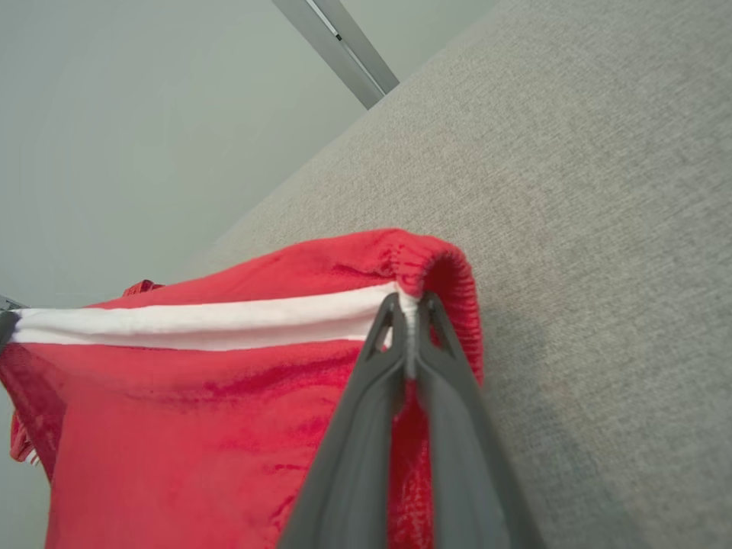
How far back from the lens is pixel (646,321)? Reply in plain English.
From the lens, pixel (646,321) is about 95mm away.
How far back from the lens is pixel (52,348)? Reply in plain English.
From the lens, pixel (52,348) is about 242mm away.
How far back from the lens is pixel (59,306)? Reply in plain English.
From the lens, pixel (59,306) is about 989mm away.
